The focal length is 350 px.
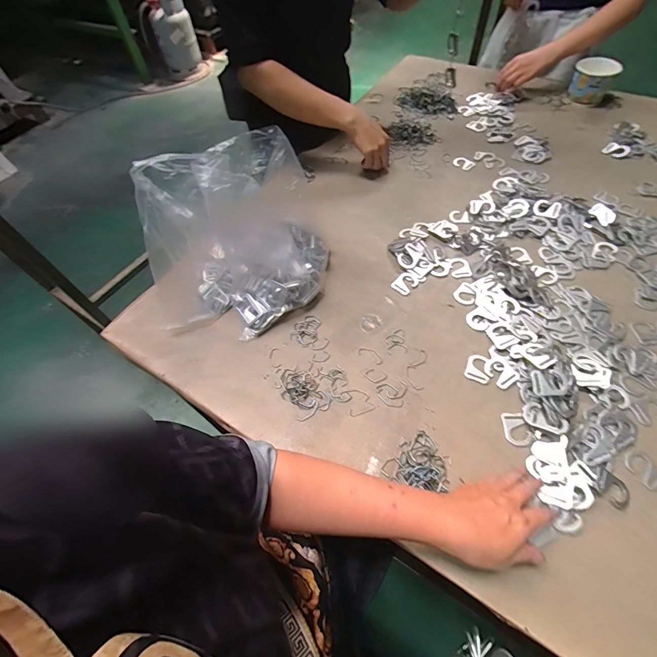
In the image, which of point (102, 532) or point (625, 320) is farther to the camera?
point (625, 320)

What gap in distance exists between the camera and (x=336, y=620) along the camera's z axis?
0.467m

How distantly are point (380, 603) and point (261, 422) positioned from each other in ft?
2.411

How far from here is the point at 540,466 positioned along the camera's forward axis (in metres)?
0.441

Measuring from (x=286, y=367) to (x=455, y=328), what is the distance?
0.282 metres

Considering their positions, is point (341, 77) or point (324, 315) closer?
point (324, 315)

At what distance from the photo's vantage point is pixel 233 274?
2.003 ft

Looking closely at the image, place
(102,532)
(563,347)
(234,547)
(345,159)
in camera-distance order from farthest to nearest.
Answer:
(345,159), (563,347), (234,547), (102,532)

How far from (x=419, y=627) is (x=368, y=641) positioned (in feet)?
0.438

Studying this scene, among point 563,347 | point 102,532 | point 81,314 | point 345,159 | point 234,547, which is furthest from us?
point 81,314

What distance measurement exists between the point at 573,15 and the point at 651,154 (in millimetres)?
523

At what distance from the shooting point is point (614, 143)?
0.807 metres

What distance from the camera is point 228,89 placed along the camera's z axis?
858 mm

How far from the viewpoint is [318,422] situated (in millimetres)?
499

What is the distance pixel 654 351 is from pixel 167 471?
675mm

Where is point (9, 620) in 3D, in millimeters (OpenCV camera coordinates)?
(-131, 120, 143)

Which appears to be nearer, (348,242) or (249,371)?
(249,371)

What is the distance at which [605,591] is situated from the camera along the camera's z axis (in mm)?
376

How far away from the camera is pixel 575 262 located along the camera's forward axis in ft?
2.066

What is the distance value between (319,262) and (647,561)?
59.0cm

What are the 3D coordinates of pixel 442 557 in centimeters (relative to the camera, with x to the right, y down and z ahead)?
(13.1, 26.4, 40.0)

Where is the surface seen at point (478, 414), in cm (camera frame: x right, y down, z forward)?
(21.1, 12.1, 48.9)

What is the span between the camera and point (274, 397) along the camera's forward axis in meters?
0.525
